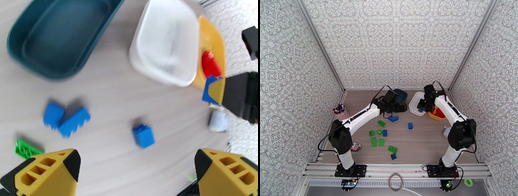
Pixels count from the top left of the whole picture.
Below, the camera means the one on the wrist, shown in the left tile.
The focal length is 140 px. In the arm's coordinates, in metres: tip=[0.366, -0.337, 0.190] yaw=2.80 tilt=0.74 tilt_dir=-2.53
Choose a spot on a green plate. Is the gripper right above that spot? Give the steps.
Green plate: at (27, 149)
Spot straight below the gripper: (90, 129)
Gap right in the image ≈ -0.132 m
Gap up in the image ≈ -0.043 m
Image right, in the arm's axes = (cos(yaw), sin(yaw)) = (cos(2.80), sin(2.80)) = (-0.942, 0.335)
Image up, in the arm's axes = (-sin(yaw), cos(yaw)) = (-0.335, -0.942)
Move = gap right × image right + gap up × image up = -0.132 × (-0.942, 0.335) + (-0.043) × (-0.335, -0.942) = (0.139, -0.004) m
Target = tip + move = (0.366, -0.337) + (0.139, -0.004) = (0.505, -0.341) m
Length of the move = √(0.139² + (-0.004)²) = 0.139 m
Lined up (within 0.02 m)? 0.139 ≥ 0.02, so no
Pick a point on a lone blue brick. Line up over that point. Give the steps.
Lone blue brick: at (143, 136)
Spot straight below the gripper: (90, 129)
Gap right in the image ≈ 0.101 m
Gap up in the image ≈ -0.015 m
Image right, in the arm's axes = (cos(yaw), sin(yaw)) = (cos(2.80), sin(2.80)) = (-0.942, 0.335)
Image up, in the arm's axes = (-sin(yaw), cos(yaw)) = (-0.335, -0.942)
Move = gap right × image right + gap up × image up = 0.101 × (-0.942, 0.335) + (-0.015) × (-0.335, -0.942) = (-0.090, 0.048) m
Target = tip + move = (0.366, -0.337) + (-0.090, 0.048) = (0.276, -0.289) m
Length of the move = √((-0.090)² + 0.048²) = 0.102 m
Lined up already (within 0.02 m)? 0.102 ≥ 0.02, so no
